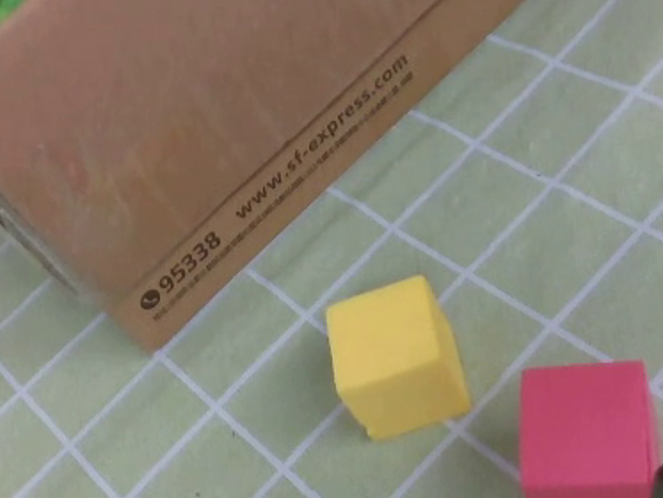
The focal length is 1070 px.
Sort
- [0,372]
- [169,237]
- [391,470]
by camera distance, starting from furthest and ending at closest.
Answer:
1. [0,372]
2. [169,237]
3. [391,470]

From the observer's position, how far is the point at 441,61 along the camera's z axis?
0.447 meters

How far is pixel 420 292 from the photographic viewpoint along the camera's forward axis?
34.7 centimetres

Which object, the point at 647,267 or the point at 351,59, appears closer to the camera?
the point at 647,267

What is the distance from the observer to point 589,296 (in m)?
0.367

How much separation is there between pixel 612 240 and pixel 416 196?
0.263 feet

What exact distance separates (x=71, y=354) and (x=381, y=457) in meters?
0.147

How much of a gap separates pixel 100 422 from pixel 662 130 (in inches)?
9.30

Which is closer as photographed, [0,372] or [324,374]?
[324,374]

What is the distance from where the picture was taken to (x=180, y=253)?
40.0 cm

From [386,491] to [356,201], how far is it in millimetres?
129

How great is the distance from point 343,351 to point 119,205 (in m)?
0.094

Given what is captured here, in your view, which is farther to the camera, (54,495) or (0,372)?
(0,372)

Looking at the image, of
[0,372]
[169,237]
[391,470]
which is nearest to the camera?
[391,470]

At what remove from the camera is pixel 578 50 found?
43.9cm

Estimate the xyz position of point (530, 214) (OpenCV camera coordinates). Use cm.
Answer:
(7.3, -1.3, 39.7)

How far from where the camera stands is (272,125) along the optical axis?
0.399 metres

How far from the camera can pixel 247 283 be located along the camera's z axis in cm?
42.4

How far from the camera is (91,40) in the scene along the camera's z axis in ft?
1.081

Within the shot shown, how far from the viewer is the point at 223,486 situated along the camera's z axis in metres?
0.371

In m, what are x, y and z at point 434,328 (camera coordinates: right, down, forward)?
(0.032, 0.025, 0.338)

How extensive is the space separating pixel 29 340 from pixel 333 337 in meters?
0.161

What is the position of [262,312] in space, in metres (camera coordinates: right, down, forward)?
(-0.027, 0.024, 0.413)
